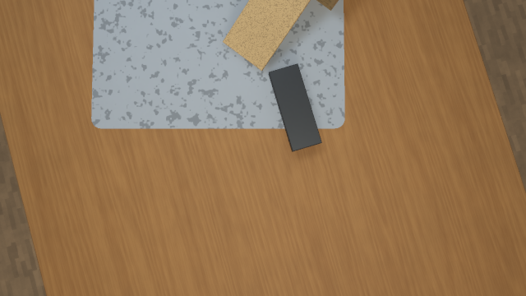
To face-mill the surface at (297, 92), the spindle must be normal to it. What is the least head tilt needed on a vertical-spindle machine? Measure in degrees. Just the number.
0
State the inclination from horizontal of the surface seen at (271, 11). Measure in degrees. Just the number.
18
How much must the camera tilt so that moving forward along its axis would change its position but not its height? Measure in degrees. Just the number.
87
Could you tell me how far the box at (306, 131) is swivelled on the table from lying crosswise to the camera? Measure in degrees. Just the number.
73
